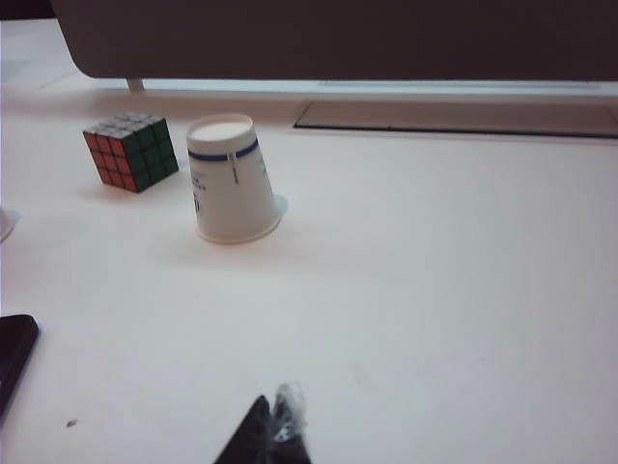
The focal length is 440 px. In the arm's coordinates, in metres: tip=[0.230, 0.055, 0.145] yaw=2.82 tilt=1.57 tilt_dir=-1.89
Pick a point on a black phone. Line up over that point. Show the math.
Black phone: pixel (17, 329)
Where the gripper would land: below the picture
Error right in the picture ≈ -0.195 m
Error up in the picture ≈ 0.142 m
Picture right, in the arm's axes = (cos(yaw), sin(yaw)) = (cos(2.82), sin(2.82)) = (-0.949, 0.316)
Picture up, in the arm's axes = (-sin(yaw), cos(yaw)) = (-0.316, -0.949)
Move = error right × picture right + error up × picture up = -0.195 × (-0.949, 0.316) + 0.142 × (-0.316, -0.949) = (0.140, -0.196) m
Goal = tip + move = (0.230, 0.055) + (0.140, -0.196) = (0.370, -0.141) m
Length of the move = √(0.140² + (-0.196)²) = 0.241 m
Lined up before the move (within 0.02 m)? 0.241 ≥ 0.02, so no
